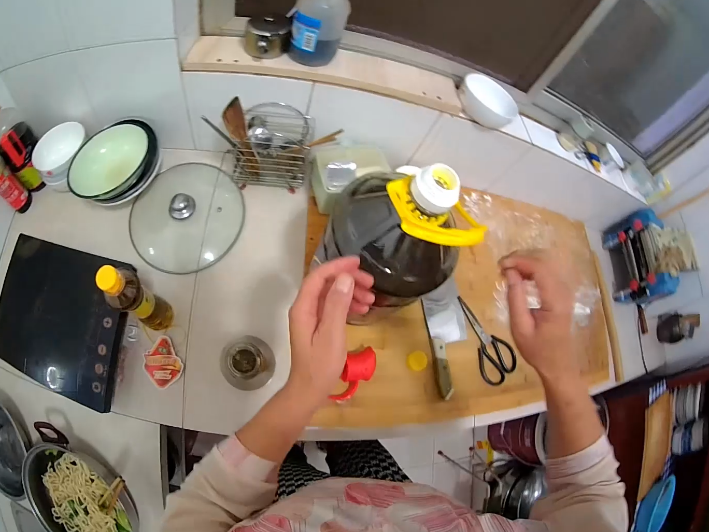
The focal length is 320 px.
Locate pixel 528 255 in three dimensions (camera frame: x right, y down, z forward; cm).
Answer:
(16.6, -0.9, 27.2)

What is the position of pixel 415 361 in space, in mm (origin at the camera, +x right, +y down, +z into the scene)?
(119, 188, 601)

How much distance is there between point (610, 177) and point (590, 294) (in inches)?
14.77

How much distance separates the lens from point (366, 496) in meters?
0.270

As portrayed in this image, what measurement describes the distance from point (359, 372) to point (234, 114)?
0.492 meters

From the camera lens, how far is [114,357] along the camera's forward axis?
1.385 ft

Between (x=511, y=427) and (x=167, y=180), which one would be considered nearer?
(x=167, y=180)

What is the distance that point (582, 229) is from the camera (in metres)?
0.916

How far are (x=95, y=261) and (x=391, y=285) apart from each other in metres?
0.538

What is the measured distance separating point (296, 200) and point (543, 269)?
1.733ft

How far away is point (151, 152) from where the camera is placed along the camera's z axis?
1.695ft

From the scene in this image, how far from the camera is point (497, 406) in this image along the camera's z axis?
603mm

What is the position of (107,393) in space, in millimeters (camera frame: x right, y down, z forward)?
(-427, 228, 398)

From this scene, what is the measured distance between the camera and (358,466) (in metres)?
0.575

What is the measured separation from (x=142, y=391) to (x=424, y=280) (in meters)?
0.556

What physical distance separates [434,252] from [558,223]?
2.507ft

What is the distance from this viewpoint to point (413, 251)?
0.349m

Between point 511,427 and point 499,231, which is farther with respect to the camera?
point 511,427

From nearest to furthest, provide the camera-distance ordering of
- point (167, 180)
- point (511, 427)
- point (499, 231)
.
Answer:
point (167, 180)
point (499, 231)
point (511, 427)

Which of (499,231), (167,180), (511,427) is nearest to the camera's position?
(167,180)

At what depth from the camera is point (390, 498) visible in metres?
0.262

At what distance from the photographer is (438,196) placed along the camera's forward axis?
0.298 m
